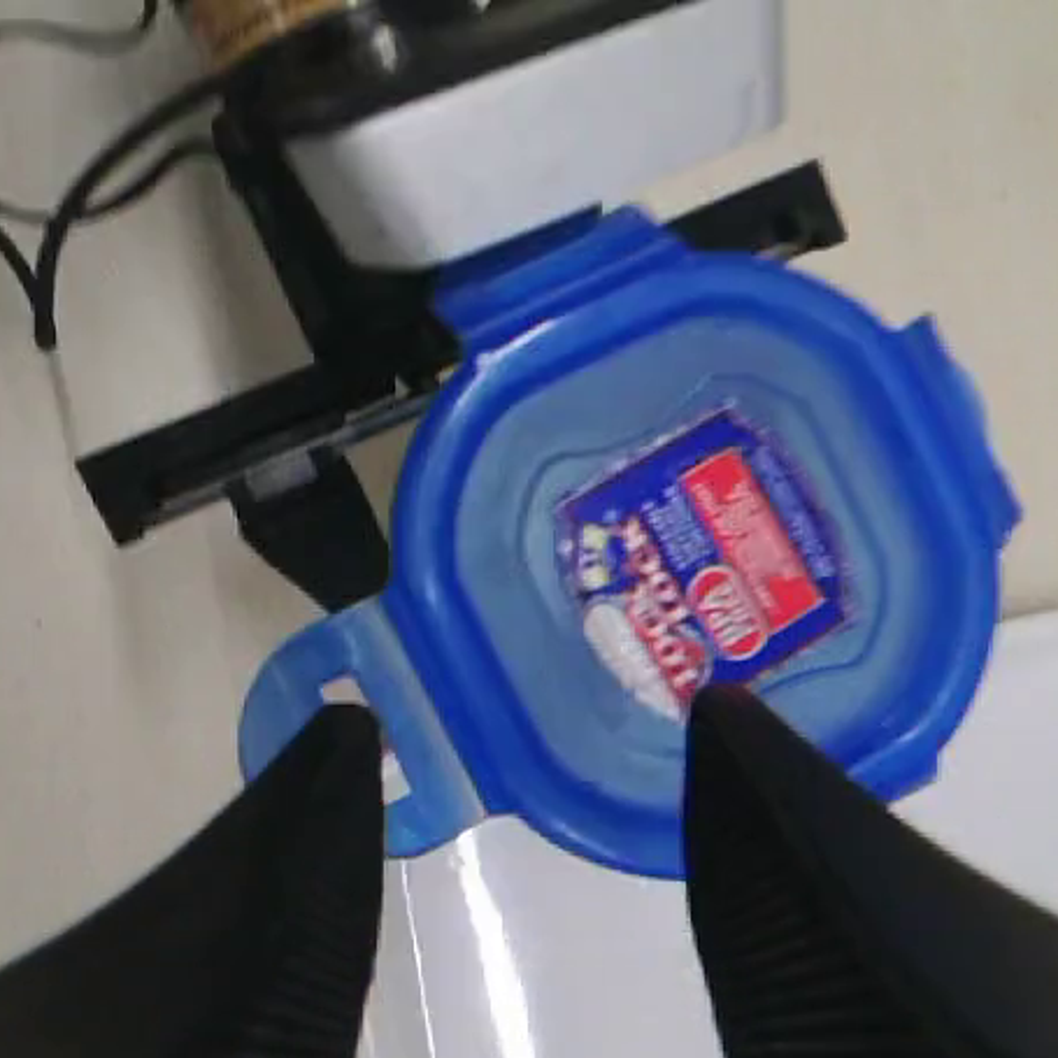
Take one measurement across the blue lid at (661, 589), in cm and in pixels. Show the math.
Real span: about 8.9 cm
Edges: (545, 833), (809, 279)
Span in pixels = sqrt((809 - 545)^2 + (833 - 279)^2) = 614 px
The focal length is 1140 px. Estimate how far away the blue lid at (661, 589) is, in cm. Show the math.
Depth = focal length * real span / span in pixels = 1140 * 8.9 / 614 = 16.5 cm
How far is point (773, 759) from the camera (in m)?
0.098
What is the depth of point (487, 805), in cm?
16.1
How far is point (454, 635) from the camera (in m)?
0.160
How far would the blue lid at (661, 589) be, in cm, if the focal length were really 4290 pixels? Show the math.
Depth = focal length * real span / span in pixels = 4290 * 8.9 / 614 = 62.2 cm
